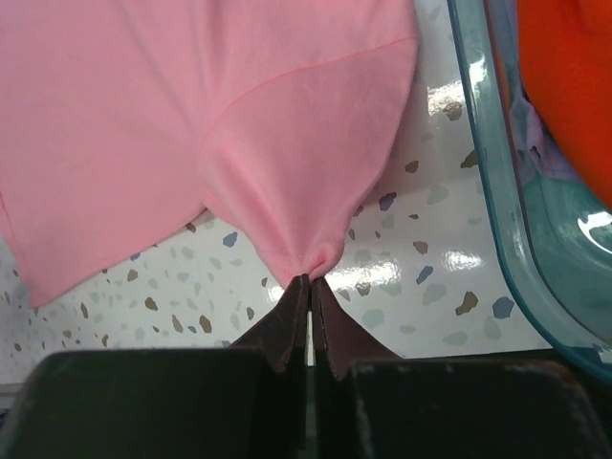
Is the distance from the camera to the spot at 382,121 greater than the distance to the spot at 59,74?
=> no
What is the distance between the spot at 382,121 and the spot at 59,74, measured point to point? Tell me briefly.
=> approx 0.370 meters
The spot at 213,59 — depth? Tell me briefly.
=> Somewhere near 0.288 meters.
Need depth of the spot at 305,260 from the camera. Tell me briefly.
=> Somewhere near 0.160 meters.
distance from camera to the spot at 321,235? Tell me briefly.
=> 0.178 meters or so.
distance from the spot at 453,136 to the spot at 213,59? Tell me briefly.
=> Estimated: 0.188 meters.
